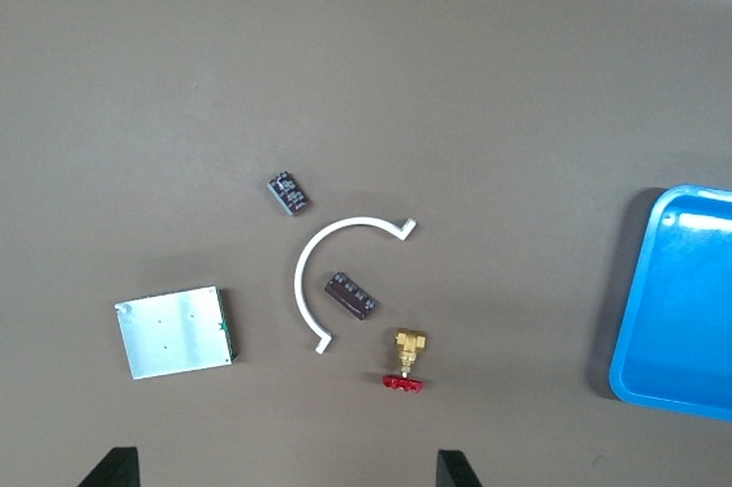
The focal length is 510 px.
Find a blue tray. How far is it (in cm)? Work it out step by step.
Pixel: (672, 358)
Endpoints: (670, 190), (670, 409)
Span in pixels = 409 - 190 = 219 px
True span ≈ 26.1 cm
Depth = focal length × true span / span in pixels = 510 × 26.1 / 219 = 60.8 cm
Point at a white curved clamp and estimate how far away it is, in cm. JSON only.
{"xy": [400, 232], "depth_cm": 60.3}
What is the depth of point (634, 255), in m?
0.61
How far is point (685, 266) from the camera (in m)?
0.61
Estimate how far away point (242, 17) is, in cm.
60.1
